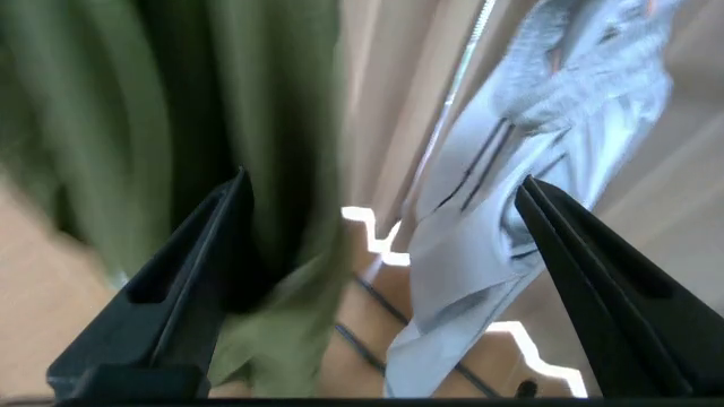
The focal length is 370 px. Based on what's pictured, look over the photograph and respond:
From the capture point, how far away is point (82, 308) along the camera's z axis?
3.285ft

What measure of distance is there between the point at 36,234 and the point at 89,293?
0.279m

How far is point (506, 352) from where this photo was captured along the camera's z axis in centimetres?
105.2

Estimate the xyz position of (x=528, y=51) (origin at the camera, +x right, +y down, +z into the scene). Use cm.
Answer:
(18.4, -16.6, 40.1)

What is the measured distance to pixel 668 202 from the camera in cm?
59.1

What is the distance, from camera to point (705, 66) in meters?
0.461

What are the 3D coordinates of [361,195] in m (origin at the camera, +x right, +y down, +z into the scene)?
(0.005, -0.027, 1.137)

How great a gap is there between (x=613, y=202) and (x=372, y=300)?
67.7 cm

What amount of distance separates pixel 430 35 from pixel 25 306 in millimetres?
1220

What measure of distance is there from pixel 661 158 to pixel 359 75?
22.51 inches

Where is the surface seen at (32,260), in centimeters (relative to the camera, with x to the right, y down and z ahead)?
(-93.9, 16.3, 105.2)

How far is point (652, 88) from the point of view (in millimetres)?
250

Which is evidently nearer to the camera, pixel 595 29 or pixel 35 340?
pixel 595 29

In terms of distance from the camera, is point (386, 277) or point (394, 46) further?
point (386, 277)

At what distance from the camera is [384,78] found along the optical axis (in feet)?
2.600

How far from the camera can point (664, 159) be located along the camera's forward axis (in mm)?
555

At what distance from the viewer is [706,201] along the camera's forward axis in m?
0.558

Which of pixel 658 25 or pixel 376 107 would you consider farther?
pixel 376 107

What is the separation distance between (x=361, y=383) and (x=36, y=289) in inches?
36.44

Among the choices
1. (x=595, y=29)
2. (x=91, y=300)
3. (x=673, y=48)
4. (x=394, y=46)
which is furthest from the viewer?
(x=91, y=300)

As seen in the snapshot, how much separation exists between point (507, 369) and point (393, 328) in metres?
0.335

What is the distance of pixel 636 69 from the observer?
254 millimetres

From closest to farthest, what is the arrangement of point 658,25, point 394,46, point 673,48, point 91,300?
1. point 658,25
2. point 673,48
3. point 394,46
4. point 91,300
